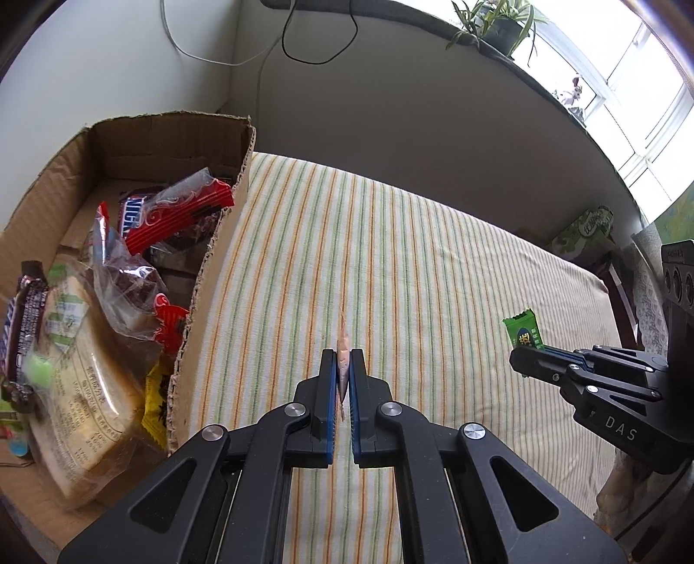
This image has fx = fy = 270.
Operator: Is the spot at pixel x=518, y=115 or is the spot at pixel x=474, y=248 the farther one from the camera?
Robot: The spot at pixel x=518, y=115 is further away.
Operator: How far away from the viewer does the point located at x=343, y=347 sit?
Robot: Looks like 4.8 inches.
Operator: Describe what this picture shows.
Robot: Two black robot grippers work over a striped cloth, one holding a small green packet, with a cardboard box of wrapped snacks on the left.
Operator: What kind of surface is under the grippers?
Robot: It is a surface covered with a striped cloth.
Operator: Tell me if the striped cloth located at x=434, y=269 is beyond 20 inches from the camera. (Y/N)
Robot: N
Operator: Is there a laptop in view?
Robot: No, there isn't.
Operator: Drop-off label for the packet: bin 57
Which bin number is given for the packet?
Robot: Bin 57
